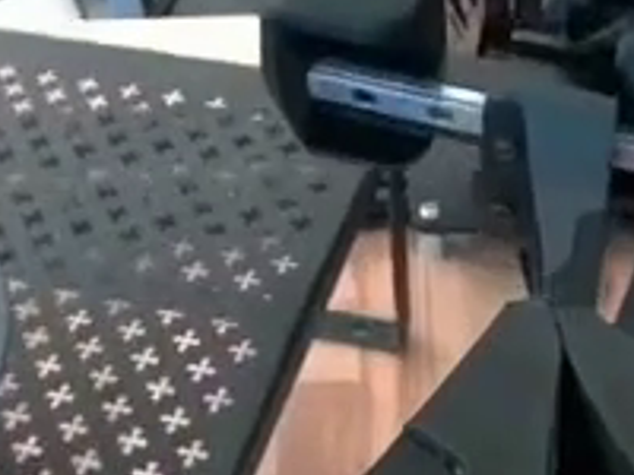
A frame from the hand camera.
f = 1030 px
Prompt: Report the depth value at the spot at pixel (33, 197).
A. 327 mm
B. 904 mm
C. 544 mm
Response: A. 327 mm

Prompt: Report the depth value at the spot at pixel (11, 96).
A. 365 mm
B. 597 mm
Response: A. 365 mm

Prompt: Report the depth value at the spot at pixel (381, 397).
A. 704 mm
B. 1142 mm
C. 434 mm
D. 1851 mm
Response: C. 434 mm

